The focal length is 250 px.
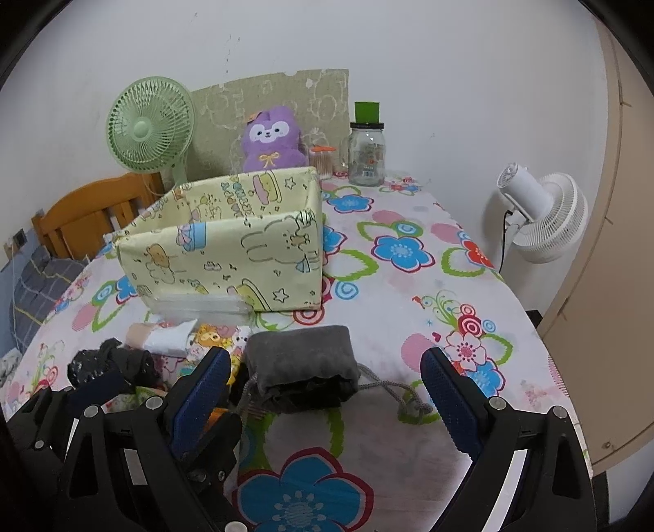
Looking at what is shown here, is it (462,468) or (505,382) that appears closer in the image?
(462,468)

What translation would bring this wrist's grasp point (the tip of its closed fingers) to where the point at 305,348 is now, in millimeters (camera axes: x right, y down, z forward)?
(-13, 7, 28)

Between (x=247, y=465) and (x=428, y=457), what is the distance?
0.385 ft

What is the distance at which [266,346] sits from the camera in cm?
16.2

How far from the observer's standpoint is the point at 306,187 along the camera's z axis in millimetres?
299

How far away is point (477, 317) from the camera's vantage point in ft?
0.698

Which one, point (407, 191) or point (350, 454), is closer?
point (350, 454)

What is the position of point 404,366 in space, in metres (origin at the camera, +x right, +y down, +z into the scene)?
(0.062, 0.067, 0.182)

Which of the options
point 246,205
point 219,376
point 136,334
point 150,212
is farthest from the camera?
point 246,205

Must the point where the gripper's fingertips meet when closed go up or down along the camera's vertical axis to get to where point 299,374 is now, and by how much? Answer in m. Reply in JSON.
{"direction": "down", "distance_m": 0.019}

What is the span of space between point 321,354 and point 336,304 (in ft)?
0.299

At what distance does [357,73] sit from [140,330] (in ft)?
2.166

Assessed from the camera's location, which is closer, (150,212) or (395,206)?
(150,212)

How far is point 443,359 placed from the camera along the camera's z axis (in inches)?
3.72

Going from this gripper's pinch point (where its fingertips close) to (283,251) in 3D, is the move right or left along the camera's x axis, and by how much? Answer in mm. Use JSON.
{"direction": "left", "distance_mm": 33}

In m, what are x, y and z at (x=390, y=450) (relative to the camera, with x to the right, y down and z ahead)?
(0.042, 0.109, 0.131)

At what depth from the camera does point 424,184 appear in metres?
0.631

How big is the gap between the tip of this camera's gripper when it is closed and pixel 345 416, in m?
0.063

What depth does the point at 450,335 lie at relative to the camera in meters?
0.200

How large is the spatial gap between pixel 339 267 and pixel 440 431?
0.199 metres

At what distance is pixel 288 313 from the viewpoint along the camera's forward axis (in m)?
0.233

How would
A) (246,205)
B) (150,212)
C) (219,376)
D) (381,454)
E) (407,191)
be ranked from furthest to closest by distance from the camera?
(407,191) → (246,205) → (150,212) → (381,454) → (219,376)

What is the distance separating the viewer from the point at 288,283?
0.208m

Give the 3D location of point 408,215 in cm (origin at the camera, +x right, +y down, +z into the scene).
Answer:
(13.8, -10.8, 39.1)

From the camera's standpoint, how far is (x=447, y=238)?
0.332 metres

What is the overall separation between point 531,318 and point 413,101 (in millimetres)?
1212

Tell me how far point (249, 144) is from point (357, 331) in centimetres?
48.1
